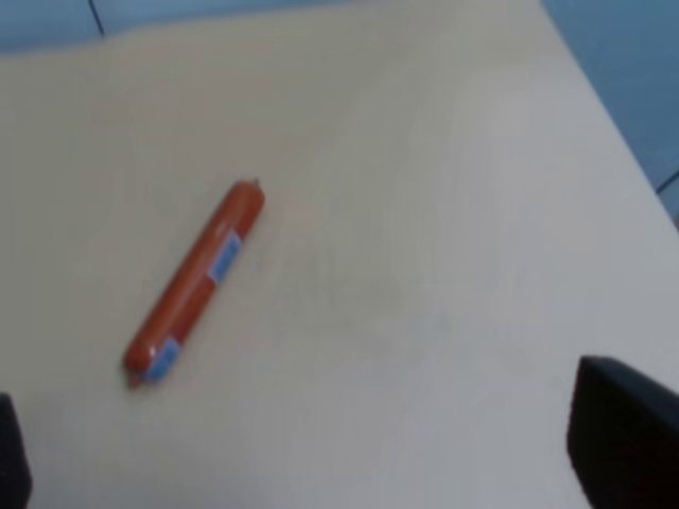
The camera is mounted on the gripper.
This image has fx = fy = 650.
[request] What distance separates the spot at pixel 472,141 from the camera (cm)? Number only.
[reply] 51
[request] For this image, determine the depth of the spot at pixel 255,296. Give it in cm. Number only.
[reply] 43
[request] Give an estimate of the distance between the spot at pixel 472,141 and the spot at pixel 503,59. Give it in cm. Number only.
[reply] 10
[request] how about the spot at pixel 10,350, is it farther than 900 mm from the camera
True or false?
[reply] False
